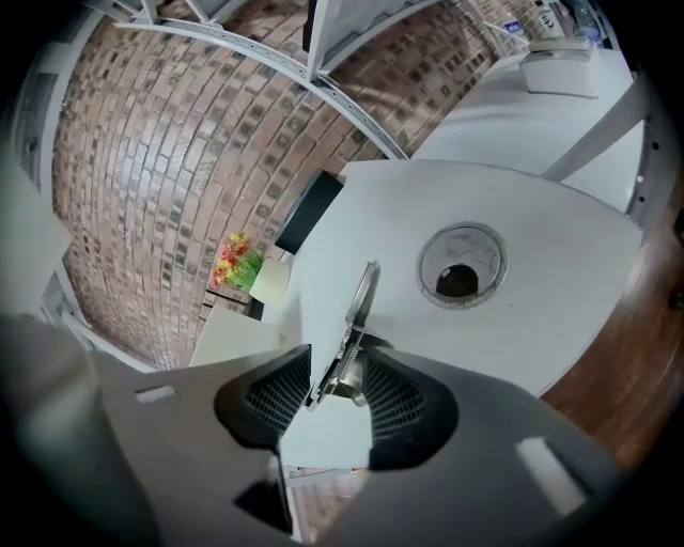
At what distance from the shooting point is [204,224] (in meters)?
0.475

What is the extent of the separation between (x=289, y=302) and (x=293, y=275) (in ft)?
0.272

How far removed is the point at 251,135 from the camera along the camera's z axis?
36.3cm

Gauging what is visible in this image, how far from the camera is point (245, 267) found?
0.337m

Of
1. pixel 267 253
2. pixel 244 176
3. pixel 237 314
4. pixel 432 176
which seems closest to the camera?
pixel 432 176

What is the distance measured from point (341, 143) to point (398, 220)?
44.1 cm

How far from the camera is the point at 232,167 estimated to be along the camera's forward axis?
0.401m

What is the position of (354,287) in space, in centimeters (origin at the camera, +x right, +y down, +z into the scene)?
(1.5, 1.9, 17.8)

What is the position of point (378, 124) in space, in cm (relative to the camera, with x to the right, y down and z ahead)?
(12.2, -46.8, 40.6)

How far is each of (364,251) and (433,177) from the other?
0.113 meters

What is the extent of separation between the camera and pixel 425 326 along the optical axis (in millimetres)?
98

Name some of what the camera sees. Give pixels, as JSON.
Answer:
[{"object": "white worktop", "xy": [534, 319]}]

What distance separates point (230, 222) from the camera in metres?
0.498

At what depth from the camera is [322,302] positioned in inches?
8.65

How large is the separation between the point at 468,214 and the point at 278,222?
1.826ft

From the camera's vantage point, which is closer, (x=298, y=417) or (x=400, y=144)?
(x=298, y=417)

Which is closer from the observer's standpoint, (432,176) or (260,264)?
(432,176)

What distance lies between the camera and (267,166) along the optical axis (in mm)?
429
